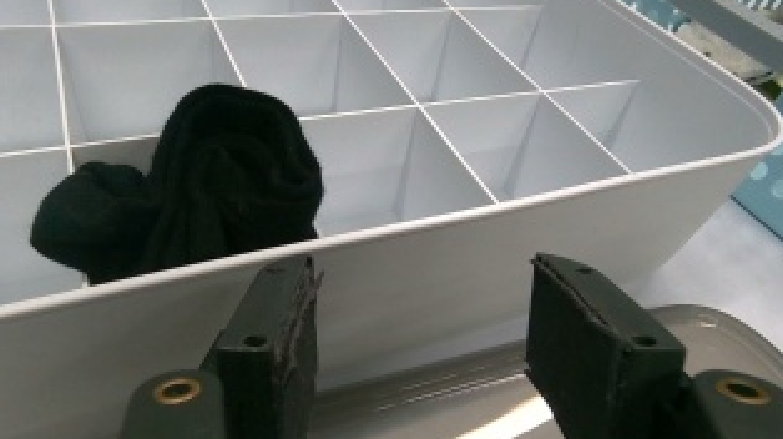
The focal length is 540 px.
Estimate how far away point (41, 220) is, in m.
0.126
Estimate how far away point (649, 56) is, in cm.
24.7
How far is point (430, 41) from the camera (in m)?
0.283
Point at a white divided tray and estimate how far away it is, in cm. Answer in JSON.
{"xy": [437, 260], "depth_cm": 14.8}
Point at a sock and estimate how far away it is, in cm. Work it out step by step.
Location: (200, 180)
Edges: (39, 208), (312, 151)
Size in pixels = sqrt((312 - 39)^2 + (208 - 151)^2) = 279 px
True size: about 7.0 cm
Distance = focal length * true size / size in pixels = 540 * 7.0 / 279 = 13.5 cm
